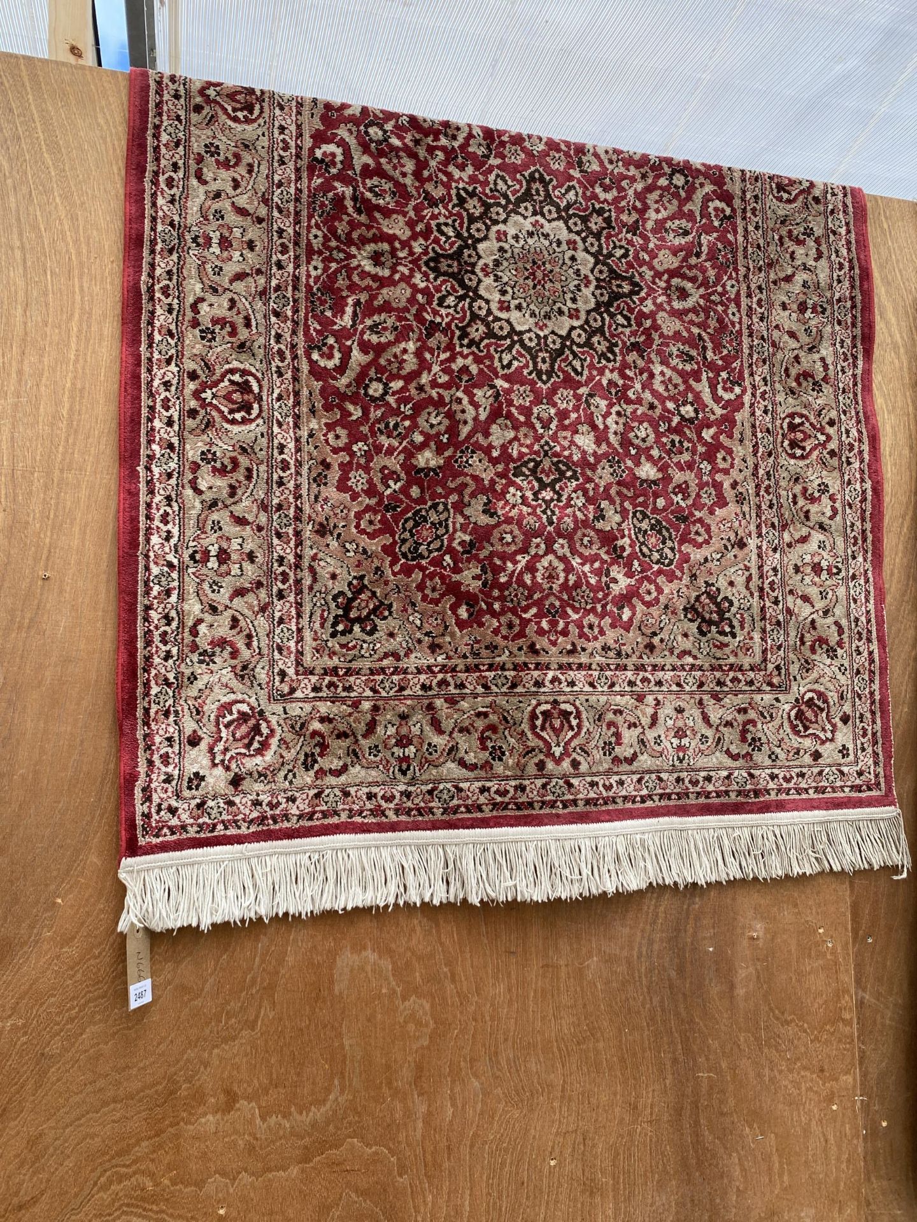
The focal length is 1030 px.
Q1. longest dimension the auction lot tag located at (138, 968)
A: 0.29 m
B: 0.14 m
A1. B: 0.14 m

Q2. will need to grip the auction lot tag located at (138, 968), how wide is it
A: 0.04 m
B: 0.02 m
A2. A: 0.04 m

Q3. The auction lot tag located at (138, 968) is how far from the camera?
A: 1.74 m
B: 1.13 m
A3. A: 1.74 m

